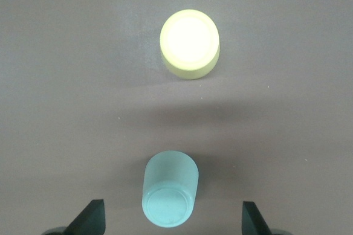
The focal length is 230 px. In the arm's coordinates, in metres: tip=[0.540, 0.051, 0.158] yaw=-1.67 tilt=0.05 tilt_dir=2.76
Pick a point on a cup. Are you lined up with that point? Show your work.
Cup: pixel (170, 187)
Spot straight below the gripper: (183, 146)
Gap right in the image ≈ -0.012 m
Gap up in the image ≈ -0.024 m
Image right, in the arm's axes = (cos(yaw), sin(yaw)) = (cos(-1.67), sin(-1.67)) = (-0.099, -0.995)
Image up, in the arm's axes = (-sin(yaw), cos(yaw)) = (0.995, -0.099)
Move = gap right * image right + gap up * image up = -0.012 * (-0.099, -0.995) + (-0.024) * (0.995, -0.099) = (-0.023, 0.014) m
Goal = tip + move = (0.540, 0.051) + (-0.023, 0.014) = (0.517, 0.065) m
Length of the move = sqrt((-0.023)^2 + 0.014^2) = 0.027 m
Lined up (within 0.02 m)? 0.027 >= 0.02, so no
